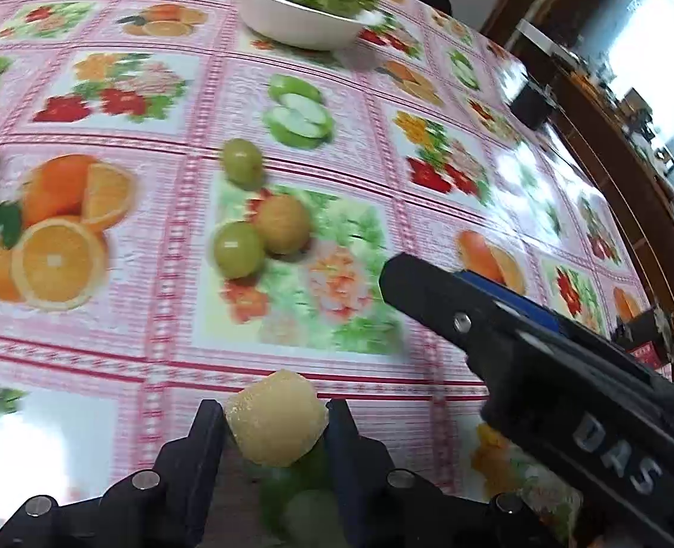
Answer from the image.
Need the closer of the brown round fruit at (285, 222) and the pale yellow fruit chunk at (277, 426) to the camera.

pale yellow fruit chunk

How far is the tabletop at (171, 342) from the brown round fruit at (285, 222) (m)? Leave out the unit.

0.067

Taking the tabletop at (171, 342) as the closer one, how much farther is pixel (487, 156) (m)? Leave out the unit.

0.192

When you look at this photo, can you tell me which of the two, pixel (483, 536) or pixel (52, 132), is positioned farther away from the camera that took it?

pixel (52, 132)

